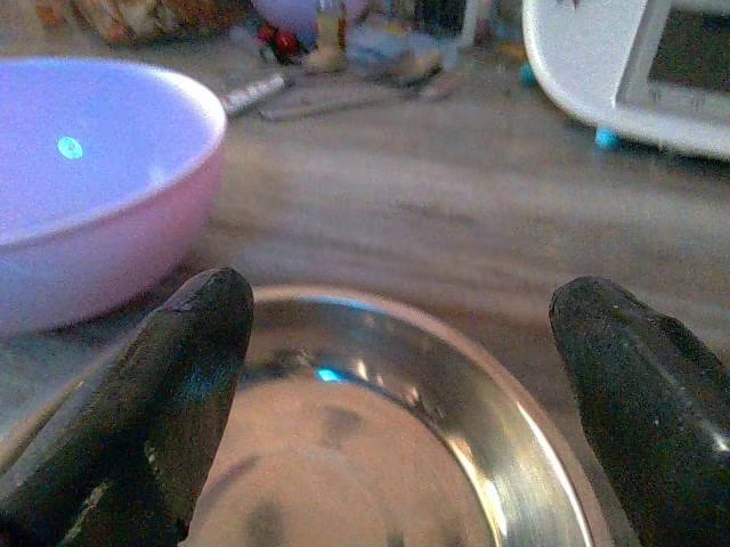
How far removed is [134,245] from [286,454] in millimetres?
78

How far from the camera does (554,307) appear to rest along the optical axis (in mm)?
101

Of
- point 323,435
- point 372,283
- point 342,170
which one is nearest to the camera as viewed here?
point 323,435

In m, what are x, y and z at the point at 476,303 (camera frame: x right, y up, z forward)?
(0.045, -0.015, 0.189)

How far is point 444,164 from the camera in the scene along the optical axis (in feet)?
0.940

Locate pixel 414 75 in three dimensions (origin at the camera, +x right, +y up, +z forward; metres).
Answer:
(0.043, 0.167, 0.400)

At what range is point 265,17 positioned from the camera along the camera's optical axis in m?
0.424

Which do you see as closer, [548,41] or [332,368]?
[332,368]

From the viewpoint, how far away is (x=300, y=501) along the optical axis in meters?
0.122

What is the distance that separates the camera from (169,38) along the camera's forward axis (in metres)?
0.431

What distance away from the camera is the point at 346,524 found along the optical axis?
4.70 inches

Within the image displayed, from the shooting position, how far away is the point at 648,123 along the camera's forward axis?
281 mm

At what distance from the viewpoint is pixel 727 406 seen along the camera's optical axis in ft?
0.197

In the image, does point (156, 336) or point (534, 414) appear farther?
point (534, 414)

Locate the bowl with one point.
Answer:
(79, 215)

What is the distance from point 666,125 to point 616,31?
68 mm

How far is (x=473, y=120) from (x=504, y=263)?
0.574 feet

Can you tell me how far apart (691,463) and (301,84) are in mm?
379
